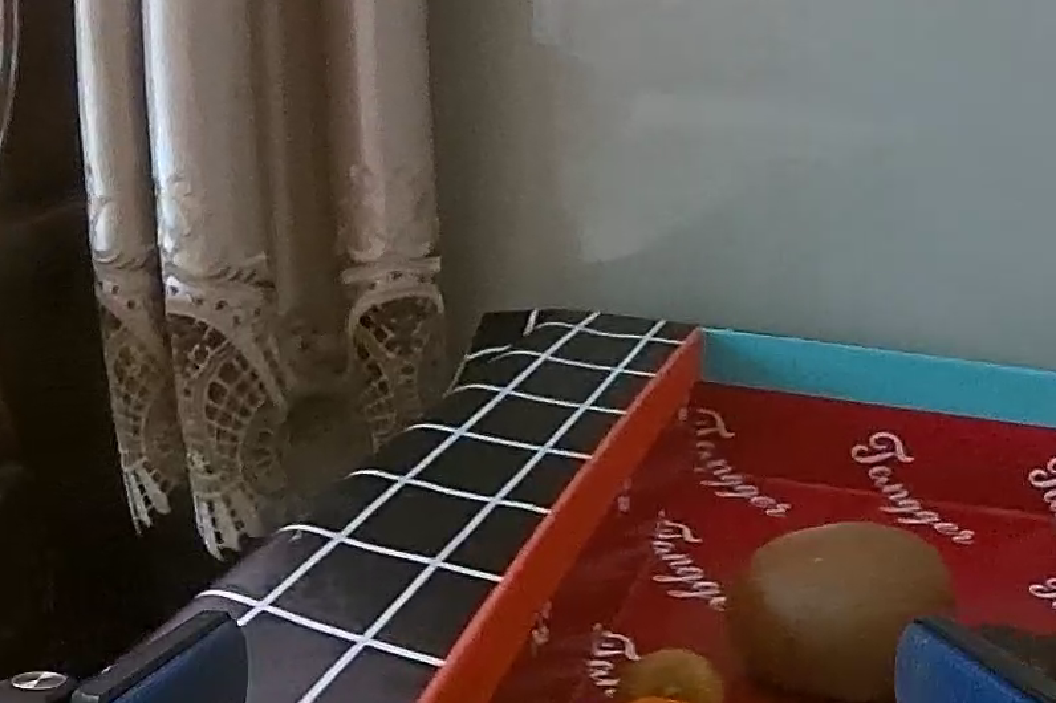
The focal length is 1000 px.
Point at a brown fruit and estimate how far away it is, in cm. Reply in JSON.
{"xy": [823, 601], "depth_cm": 23.4}
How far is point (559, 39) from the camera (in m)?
0.546
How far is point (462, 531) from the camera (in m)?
0.336
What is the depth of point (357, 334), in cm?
58.1
